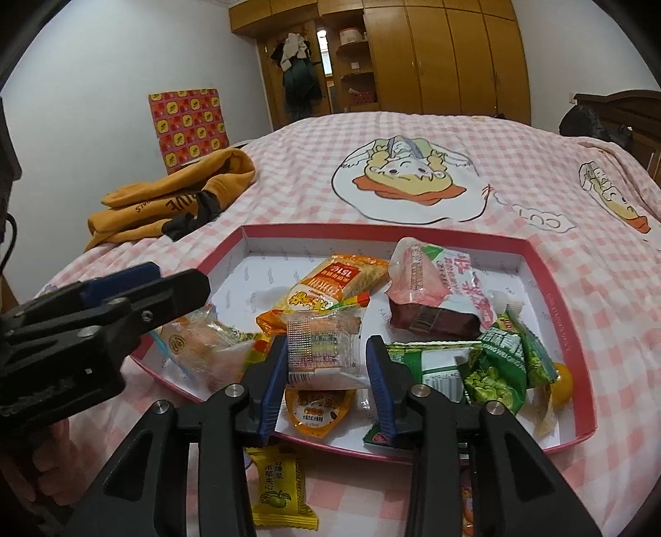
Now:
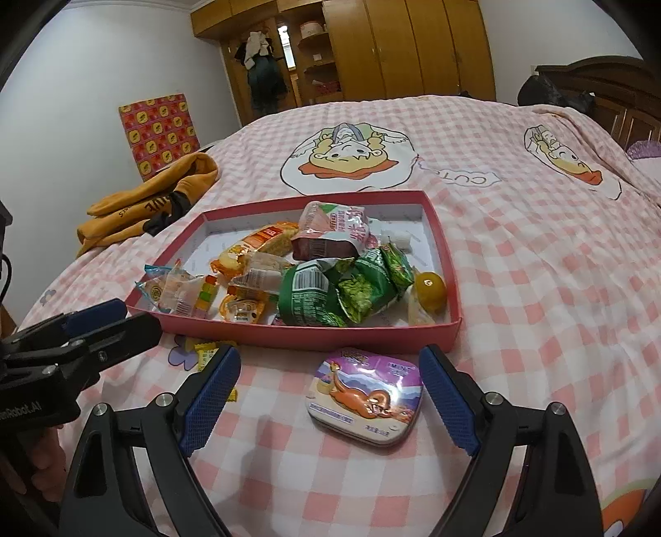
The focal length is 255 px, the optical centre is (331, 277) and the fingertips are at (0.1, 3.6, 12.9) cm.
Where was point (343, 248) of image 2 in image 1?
[464, 321]
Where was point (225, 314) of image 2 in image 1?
[291, 403]
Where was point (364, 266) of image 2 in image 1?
[500, 359]
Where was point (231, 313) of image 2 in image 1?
[301, 405]
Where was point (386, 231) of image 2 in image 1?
[498, 293]
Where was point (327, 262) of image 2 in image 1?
[461, 356]
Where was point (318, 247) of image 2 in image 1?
[427, 313]
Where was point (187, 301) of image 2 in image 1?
[223, 378]
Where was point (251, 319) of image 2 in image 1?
[328, 422]
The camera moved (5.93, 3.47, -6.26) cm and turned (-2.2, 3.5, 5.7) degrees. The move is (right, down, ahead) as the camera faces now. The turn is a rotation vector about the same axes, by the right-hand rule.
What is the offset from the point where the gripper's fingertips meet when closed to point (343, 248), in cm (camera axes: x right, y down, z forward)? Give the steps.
Same point in image 1: (464, 321)
Lens distortion: too large to triangulate
Depth ≈ 19.5 cm
Right of the camera = (x - centre x) * depth / focal length = (343 - 331) * 19.5 / 255 = 0.9 cm
Down from the camera = (y - centre y) * depth / focal length = (248 - 277) * 19.5 / 255 = -2.2 cm
From the fingertips = (right, down, depth) - fingertips = (0.9, -2.2, 19.5) - (0.1, 3.6, 12.9) = (0.8, -5.8, 6.6) cm
Between the fingers? no
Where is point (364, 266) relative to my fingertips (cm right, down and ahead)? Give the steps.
Same point in image 1: (500, 359)
Lens distortion: too large to triangulate
Depth ≈ 17.0 cm
Right of the camera = (x - centre x) * depth / focal length = (364 - 331) * 17.0 / 255 = 2.2 cm
Down from the camera = (y - centre y) * depth / focal length = (266 - 277) * 17.0 / 255 = -0.7 cm
From the fingertips = (right, down, depth) - fingertips = (2.2, -0.7, 17.0) - (0.1, 3.6, 12.9) = (2.1, -4.3, 4.1) cm
Between the fingers? no
